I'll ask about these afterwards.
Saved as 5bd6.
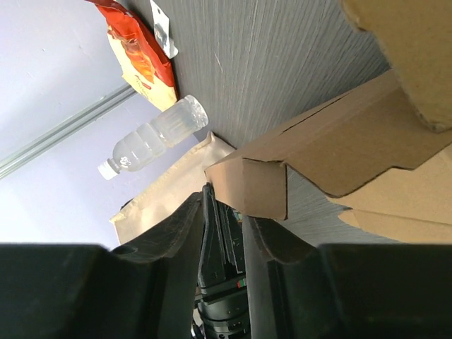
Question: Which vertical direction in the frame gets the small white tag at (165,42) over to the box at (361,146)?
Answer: Down.

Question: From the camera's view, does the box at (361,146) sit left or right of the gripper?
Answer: Right.

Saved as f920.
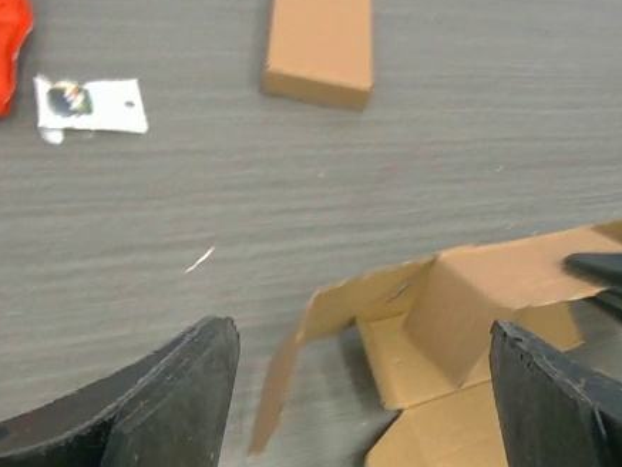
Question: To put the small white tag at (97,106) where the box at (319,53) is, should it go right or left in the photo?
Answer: Right.

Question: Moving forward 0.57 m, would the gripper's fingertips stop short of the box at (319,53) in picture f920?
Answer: Nope.

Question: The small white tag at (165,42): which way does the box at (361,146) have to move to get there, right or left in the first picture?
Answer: Left.

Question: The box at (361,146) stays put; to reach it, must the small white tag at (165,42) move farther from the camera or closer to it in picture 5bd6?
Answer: Closer.

